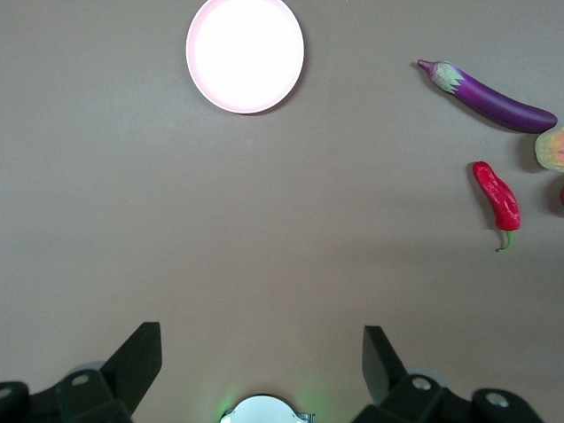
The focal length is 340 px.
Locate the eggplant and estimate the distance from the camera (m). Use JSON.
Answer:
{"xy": [494, 97], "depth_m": 0.546}

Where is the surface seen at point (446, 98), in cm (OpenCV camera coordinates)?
(28.3, -19.4, 58.8)

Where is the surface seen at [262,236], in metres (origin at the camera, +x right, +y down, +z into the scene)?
(-0.036, 0.047, 0.651)

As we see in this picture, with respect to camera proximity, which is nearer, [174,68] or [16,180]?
[174,68]

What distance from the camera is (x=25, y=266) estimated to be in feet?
2.280

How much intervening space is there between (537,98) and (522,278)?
0.323 m

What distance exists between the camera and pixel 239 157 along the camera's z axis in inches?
24.70

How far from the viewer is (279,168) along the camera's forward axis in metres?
0.626

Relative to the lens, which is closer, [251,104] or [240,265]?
[251,104]

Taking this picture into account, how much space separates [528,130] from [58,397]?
700mm

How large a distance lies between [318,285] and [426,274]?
0.666 feet

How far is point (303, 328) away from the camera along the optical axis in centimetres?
67.8

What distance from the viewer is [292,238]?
0.648 meters

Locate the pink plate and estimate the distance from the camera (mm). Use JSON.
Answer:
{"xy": [245, 53], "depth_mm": 589}

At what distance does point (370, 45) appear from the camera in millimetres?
580

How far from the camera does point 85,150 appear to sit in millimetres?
644

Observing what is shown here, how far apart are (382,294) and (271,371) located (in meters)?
0.276

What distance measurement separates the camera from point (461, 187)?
2.010 feet

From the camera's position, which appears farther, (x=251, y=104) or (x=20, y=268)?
(x=20, y=268)
